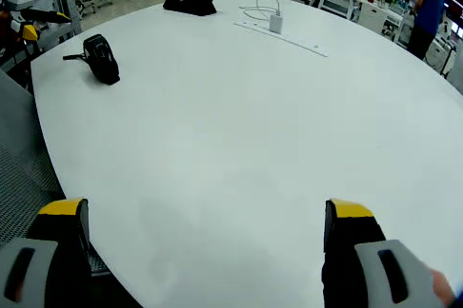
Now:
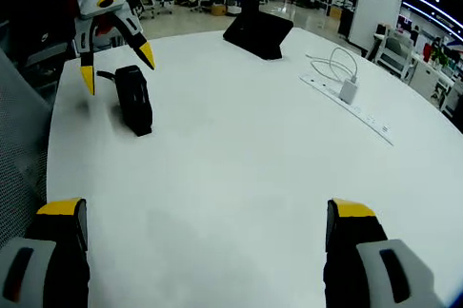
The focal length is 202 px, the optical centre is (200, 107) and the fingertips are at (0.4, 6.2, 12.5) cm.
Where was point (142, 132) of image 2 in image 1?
[112, 81]
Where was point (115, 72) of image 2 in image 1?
[83, 45]
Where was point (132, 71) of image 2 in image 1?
[97, 38]
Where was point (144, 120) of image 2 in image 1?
[112, 72]
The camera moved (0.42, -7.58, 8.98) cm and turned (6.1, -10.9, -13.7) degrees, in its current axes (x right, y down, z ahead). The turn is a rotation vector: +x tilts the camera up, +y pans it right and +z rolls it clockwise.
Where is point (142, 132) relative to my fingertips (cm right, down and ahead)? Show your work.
Match in image 1: (112, 81)
Lens distortion: too large to triangulate
Depth ≈ 30.0 cm
Right of the camera ≈ -8.8 cm
Down from the camera ≈ 3.8 cm
Offset = (right, down, depth) − fingertips = (-8.8, 3.8, 30.0) − (0.4, 6.2, 12.5) = (-9.2, -2.4, 17.5) cm
Between the fingers? no
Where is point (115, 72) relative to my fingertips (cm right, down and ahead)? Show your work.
Match in image 1: (83, 45)
Lens distortion: too large to triangulate
Depth ≈ 30.1 cm
Right of the camera ≈ -13.5 cm
Down from the camera ≈ -5.6 cm
Offset = (right, down, depth) − fingertips = (-13.5, -5.6, 30.1) − (0.4, 6.2, 12.5) = (-13.9, -11.8, 17.6) cm
Between the fingers? no
